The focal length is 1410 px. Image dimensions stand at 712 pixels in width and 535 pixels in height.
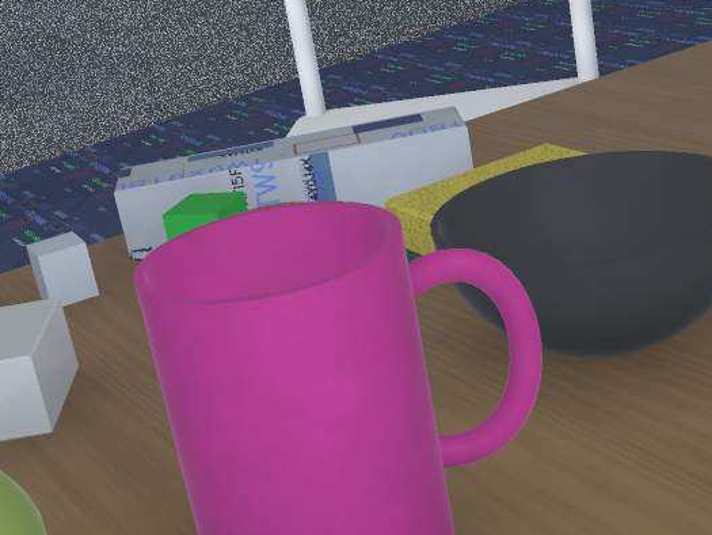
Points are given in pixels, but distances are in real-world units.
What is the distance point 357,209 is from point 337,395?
0.069 m

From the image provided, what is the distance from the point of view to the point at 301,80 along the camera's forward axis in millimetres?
1949

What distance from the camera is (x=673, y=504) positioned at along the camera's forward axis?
42.7cm

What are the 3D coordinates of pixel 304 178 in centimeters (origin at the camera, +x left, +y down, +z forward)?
(2.6, -4.5, 72.2)

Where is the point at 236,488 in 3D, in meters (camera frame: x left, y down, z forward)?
(0.033, 0.061, 0.391)

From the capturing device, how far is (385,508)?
39.6 cm

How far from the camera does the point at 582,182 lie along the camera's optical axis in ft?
1.952

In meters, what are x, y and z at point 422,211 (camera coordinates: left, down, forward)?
(-0.030, -0.025, 0.636)

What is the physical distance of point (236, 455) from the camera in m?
0.386

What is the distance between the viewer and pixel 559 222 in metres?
0.595

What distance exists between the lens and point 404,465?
398mm

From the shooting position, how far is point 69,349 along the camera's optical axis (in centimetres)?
60.1

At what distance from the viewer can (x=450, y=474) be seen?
46.9 centimetres
